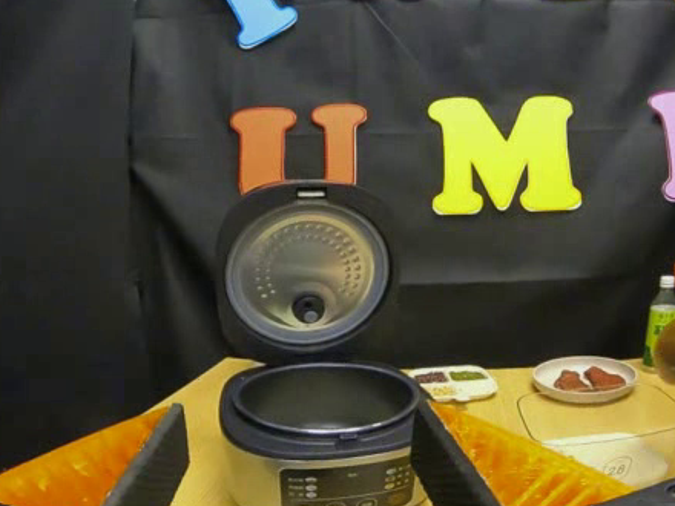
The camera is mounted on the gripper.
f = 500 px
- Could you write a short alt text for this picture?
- A robot gripper's view of an open appliance on a table, with colorful letters on a black curtain behind it.
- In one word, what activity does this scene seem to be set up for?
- Cooking
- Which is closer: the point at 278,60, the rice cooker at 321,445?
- The rice cooker at 321,445.
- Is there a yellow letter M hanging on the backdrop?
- Yes, a yellow letter M is on the black backdrop.
